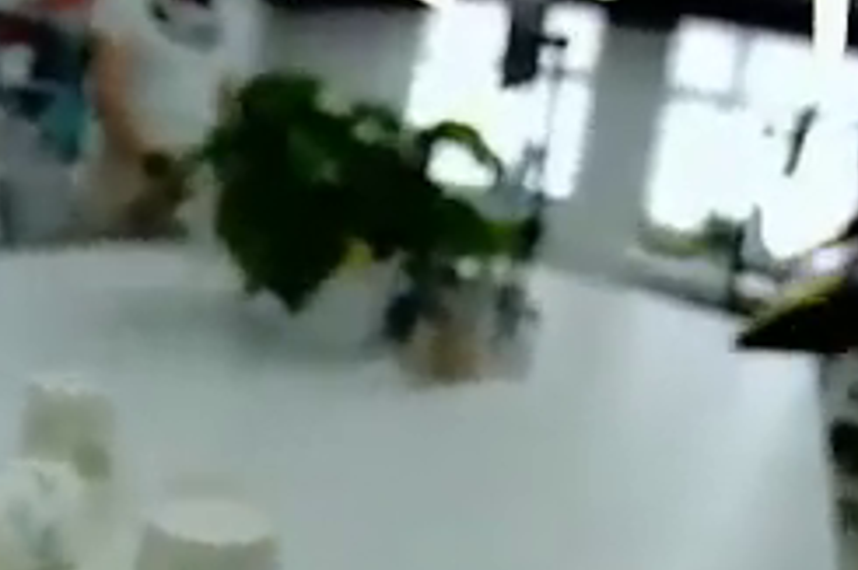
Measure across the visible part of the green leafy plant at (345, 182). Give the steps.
Physical span ≈ 30.5 cm
Endpoints: (218, 234), (475, 131)
Apparent span = √((475 − 218)² + (234 − 131)²) = 277 px
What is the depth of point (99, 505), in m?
0.388
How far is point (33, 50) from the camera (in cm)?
476.4
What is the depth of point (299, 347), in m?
0.839
